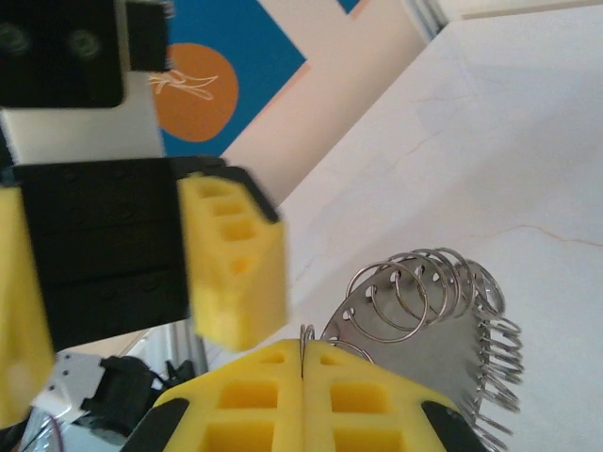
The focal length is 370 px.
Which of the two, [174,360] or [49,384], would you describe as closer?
[49,384]

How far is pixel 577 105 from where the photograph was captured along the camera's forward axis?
38.6 centimetres

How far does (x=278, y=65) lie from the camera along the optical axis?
0.666 m

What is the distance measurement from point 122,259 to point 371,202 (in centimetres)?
42.3

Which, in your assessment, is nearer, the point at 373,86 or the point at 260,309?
the point at 260,309

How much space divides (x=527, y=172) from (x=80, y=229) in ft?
1.329

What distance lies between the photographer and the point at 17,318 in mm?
79

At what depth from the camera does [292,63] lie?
673 mm

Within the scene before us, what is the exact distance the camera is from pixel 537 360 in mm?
279

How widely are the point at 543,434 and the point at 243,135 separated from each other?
1.983ft

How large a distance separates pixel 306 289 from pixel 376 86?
0.462 m

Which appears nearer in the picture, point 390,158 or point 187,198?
point 187,198

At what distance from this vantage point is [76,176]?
0.127 m

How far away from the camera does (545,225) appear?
335mm

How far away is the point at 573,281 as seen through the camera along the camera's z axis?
293 mm

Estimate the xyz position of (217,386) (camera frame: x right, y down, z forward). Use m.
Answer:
(-0.015, 0.030, 0.068)

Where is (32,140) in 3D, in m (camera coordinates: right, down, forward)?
(-0.090, -0.029, 0.124)
